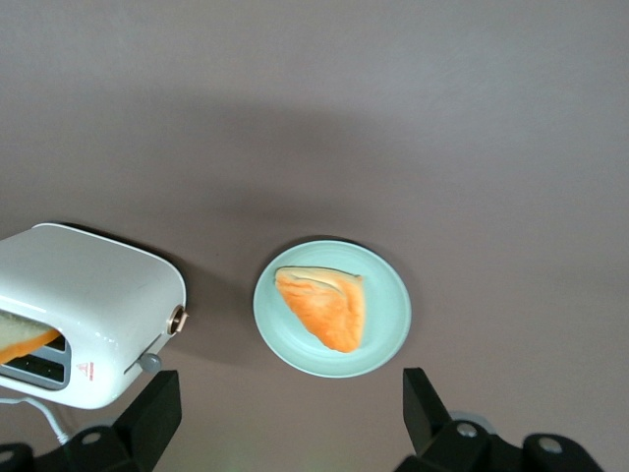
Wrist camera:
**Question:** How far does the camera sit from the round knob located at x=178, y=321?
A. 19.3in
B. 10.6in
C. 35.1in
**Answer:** A.

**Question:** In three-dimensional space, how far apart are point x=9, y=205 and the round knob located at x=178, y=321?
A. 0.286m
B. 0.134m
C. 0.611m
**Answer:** A.

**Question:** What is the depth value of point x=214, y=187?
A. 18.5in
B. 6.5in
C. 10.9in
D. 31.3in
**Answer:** A.

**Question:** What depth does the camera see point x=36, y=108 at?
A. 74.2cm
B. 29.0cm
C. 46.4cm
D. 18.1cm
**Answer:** C.

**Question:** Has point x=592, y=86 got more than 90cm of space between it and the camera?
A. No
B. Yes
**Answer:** A.

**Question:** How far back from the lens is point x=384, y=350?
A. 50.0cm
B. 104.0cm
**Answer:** A.

